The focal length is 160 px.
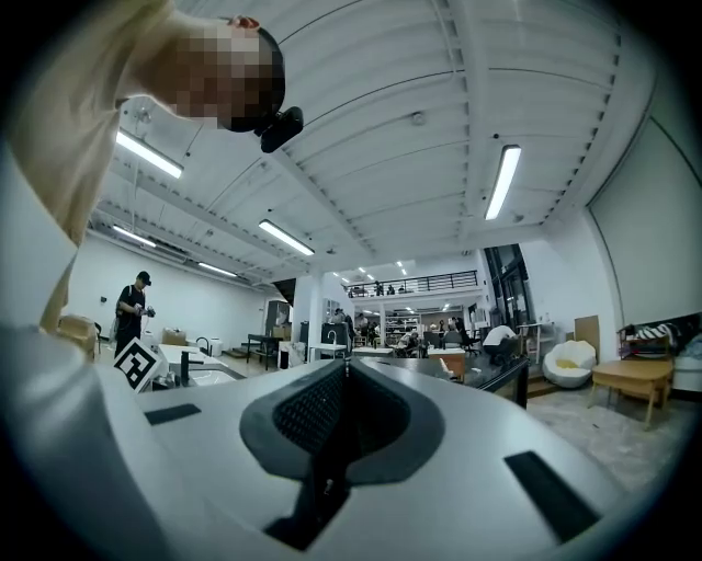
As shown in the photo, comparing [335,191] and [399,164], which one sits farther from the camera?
[335,191]

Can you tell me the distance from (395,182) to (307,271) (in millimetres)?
3204

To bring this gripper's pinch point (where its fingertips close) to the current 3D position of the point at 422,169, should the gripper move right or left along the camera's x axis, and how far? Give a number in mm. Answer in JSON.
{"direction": "right", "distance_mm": 883}

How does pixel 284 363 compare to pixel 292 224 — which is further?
pixel 284 363

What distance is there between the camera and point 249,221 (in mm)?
2736

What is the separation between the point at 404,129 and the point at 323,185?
1.196 m

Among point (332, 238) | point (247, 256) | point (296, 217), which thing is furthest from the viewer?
point (247, 256)

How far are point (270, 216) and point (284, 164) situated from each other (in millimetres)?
1283

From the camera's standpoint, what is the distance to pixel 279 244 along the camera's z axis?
3.548 meters

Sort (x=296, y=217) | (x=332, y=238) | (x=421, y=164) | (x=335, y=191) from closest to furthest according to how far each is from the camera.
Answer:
1. (x=421, y=164)
2. (x=335, y=191)
3. (x=296, y=217)
4. (x=332, y=238)

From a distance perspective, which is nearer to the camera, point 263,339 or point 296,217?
point 296,217

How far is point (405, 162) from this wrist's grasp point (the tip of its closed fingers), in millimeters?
2169

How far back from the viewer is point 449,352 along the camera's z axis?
8.143 ft

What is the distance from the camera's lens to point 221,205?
2.259 m

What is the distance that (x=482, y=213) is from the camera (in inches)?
86.39

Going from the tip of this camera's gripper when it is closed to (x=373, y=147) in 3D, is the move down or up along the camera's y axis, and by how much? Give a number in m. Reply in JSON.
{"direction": "up", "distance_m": 1.432}

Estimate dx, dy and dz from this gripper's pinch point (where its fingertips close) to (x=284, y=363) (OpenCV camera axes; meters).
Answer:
(-1.520, 1.971, 3.343)

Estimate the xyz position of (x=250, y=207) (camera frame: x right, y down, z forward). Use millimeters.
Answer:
(-1640, -1133, 2377)

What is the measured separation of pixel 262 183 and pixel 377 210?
5.714 ft

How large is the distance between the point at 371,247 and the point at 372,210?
1.153 meters

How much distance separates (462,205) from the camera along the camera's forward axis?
86.07 inches

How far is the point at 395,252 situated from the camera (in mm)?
3630

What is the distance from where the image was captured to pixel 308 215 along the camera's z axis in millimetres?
2603

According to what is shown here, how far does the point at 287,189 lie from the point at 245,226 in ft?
4.788

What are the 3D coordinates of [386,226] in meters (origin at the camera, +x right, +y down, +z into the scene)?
(0.652, -0.903, 2.874)

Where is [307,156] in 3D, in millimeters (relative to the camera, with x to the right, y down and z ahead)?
(-482, -1360, 1603)

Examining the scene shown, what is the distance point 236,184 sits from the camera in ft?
6.232
